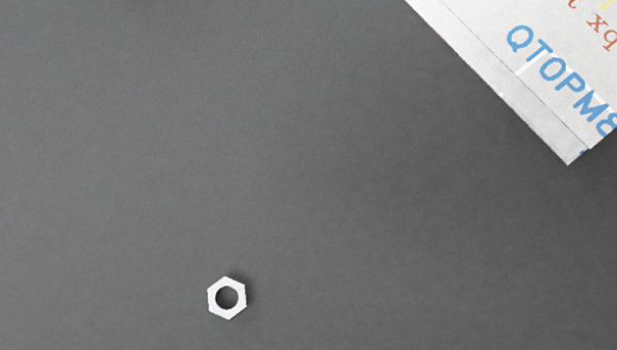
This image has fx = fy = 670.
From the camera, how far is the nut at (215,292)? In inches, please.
Roughly 11.5 in
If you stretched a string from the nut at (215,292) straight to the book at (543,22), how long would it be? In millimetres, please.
Roughly 190 mm
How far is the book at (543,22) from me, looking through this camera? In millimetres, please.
Roughly 309 mm
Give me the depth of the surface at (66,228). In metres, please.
Roughly 0.307 m
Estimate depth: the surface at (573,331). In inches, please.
Roughly 11.7 in
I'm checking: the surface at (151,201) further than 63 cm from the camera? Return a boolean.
False
